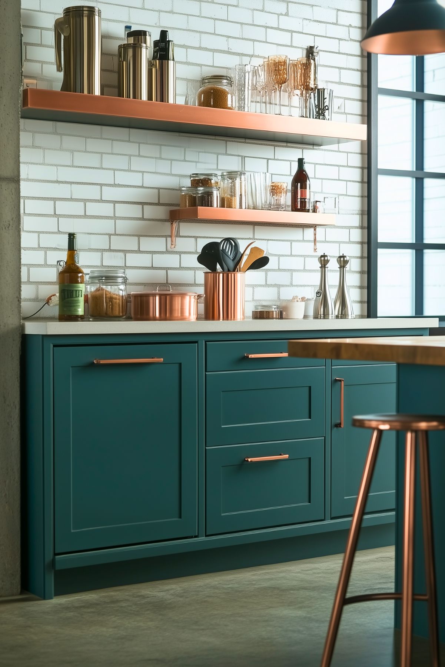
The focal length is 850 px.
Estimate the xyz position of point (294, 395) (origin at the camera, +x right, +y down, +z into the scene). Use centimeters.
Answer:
(31, 27, 370)

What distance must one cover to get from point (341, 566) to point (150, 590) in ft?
2.73

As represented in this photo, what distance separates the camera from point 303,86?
434 centimetres

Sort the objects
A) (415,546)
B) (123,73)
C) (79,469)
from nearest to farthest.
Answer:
(415,546) < (79,469) < (123,73)

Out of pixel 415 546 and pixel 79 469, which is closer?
pixel 415 546

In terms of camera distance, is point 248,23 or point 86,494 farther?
point 248,23

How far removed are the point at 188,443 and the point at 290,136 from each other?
175cm

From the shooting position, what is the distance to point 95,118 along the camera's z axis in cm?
378

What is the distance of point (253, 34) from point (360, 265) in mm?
1352

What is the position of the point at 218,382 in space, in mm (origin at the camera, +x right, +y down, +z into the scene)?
(-17, 201, 3504)

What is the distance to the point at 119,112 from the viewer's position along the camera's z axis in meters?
3.69

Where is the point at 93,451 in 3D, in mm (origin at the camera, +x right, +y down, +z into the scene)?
(-488, 447, 3242)

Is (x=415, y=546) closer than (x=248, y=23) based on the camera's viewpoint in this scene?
Yes

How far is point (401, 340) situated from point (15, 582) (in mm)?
1752

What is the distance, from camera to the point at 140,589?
10.9 feet

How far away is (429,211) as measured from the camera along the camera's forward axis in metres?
5.19

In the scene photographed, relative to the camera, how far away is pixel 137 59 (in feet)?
12.5

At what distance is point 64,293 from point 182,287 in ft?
2.67

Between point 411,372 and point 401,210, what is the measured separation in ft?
8.45

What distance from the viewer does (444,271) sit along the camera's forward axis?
5.25 m

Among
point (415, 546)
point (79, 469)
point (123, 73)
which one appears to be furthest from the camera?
point (123, 73)

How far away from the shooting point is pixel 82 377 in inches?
127

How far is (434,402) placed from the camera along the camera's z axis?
2.63 m
